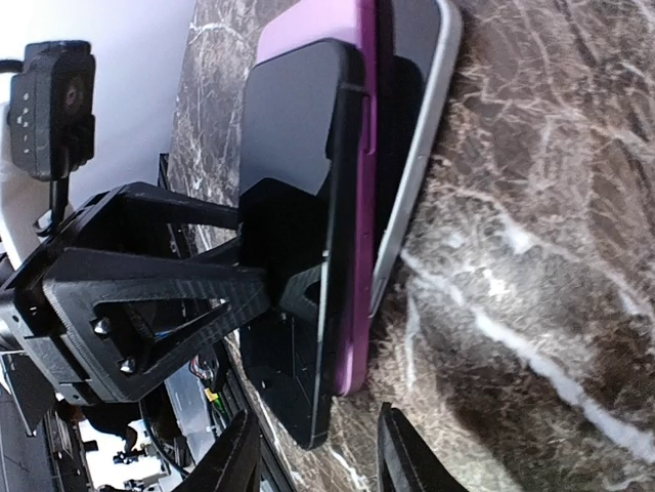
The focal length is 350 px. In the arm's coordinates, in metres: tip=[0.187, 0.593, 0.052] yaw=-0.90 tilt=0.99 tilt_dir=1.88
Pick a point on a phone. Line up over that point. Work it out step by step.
Phone: pixel (301, 123)
Going straight down, the gripper lands at: (404, 386)
Offset right in the image ≈ -0.020 m
Offset up in the image ≈ 0.086 m
Image right, in the arm's axes = (cos(yaw), sin(yaw)) = (cos(-0.90), sin(-0.90)) = (0.622, -0.783)
Image up, in the arm's axes = (-sin(yaw), cos(yaw)) = (0.783, 0.622)
Move = offset right * image right + offset up * image up = -0.020 * (0.622, -0.783) + 0.086 * (0.783, 0.622) = (0.055, 0.069) m
Target = tip + move = (0.187, 0.593) + (0.055, 0.069) = (0.242, 0.662) m
Length of the move = sqrt(0.055^2 + 0.069^2) = 0.088 m
Lined up before the move (within 0.02 m)? 0.088 >= 0.02, so no
